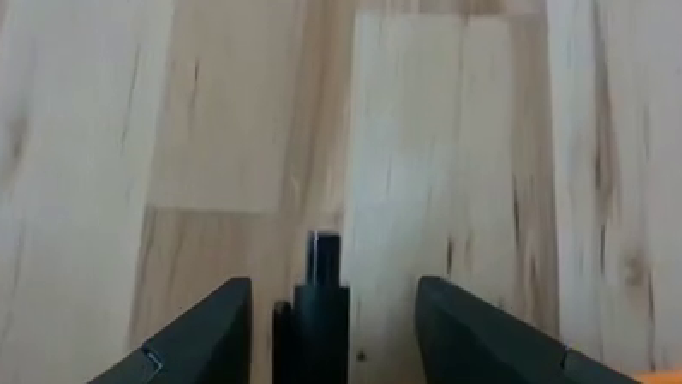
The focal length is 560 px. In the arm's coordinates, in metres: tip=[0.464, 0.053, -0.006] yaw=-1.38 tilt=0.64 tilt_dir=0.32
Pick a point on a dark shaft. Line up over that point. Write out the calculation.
Dark shaft: pixel (317, 378)
Spot straight below the gripper: (346, 307)
Offset right in the image ≈ -0.005 m
Offset up in the image ≈ -0.013 m
Image right, in the arm's axes = (cos(yaw), sin(yaw)) = (cos(-1.38), sin(-1.38)) = (0.190, -0.982)
Image up, in the arm's axes = (-sin(yaw), cos(yaw)) = (0.982, 0.190)
Move = offset right × image right + offset up × image up = -0.005 × (0.190, -0.982) + (-0.013) × (0.982, 0.190) = (-0.014, 0.002) m
Goal = tip + move = (0.464, 0.053) + (-0.014, 0.002) = (0.450, 0.055) m
Distance to move = √((-0.014)² + 0.002²) = 0.014 m
Already lined up (within 0.02 m)? 0.014 < 0.02, so yes
